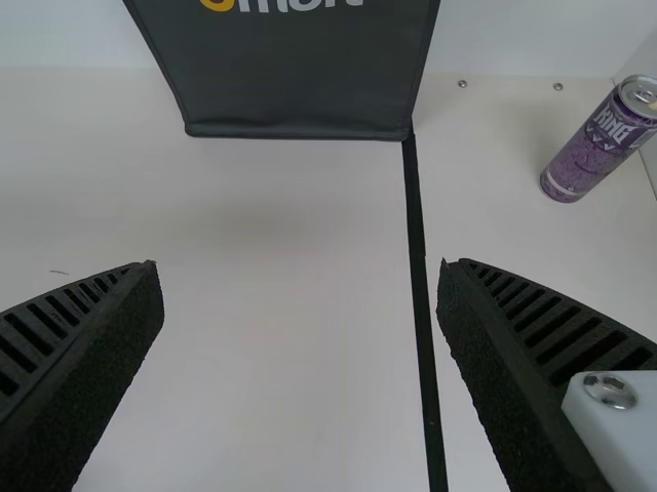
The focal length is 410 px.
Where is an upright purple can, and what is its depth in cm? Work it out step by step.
Location: (604, 142)
Edges: (585, 123), (627, 158)
Apparent size = sqrt((627 - 585)^2 + (158 - 123)^2) = 55 px
True size ≈ 5.6 cm
Distance from the camera = focal length * true size / apparent size = 410 * 5.6 / 55 = 41.7 cm
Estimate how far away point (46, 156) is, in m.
0.52
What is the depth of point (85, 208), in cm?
49.2
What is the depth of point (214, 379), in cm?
41.1
